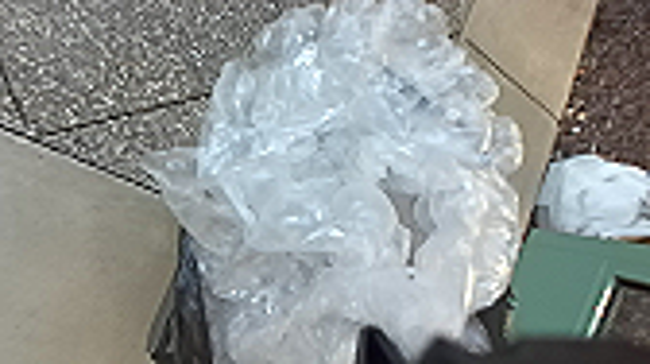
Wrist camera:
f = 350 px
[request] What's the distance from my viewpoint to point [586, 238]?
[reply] 1075 millimetres
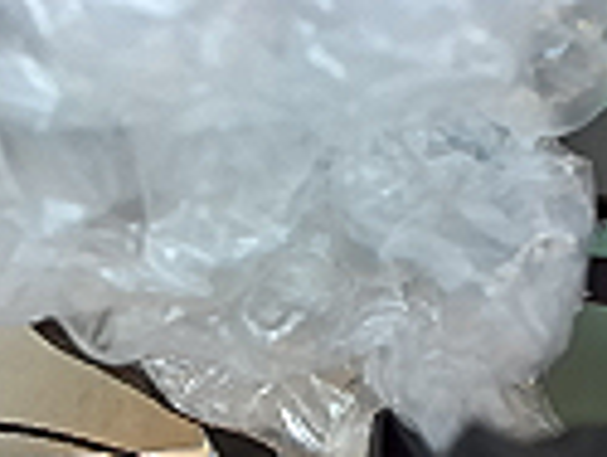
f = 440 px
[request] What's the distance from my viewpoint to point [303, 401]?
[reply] 156 millimetres
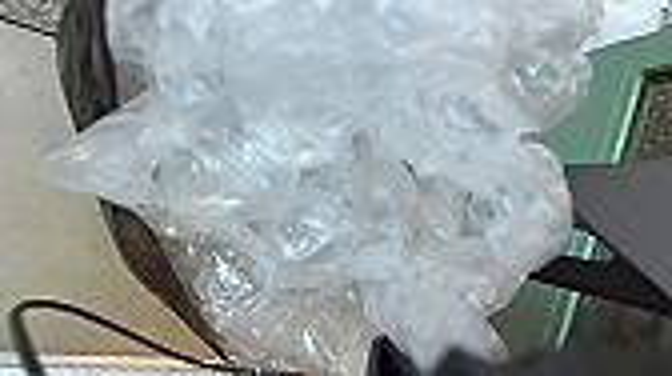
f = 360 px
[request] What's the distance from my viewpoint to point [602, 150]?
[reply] 916 millimetres
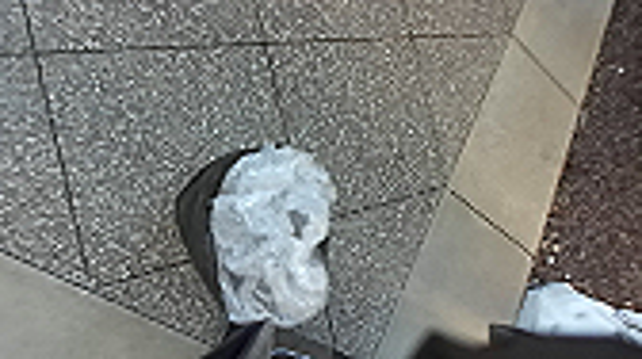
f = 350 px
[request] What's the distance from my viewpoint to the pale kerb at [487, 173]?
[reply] 1326 millimetres
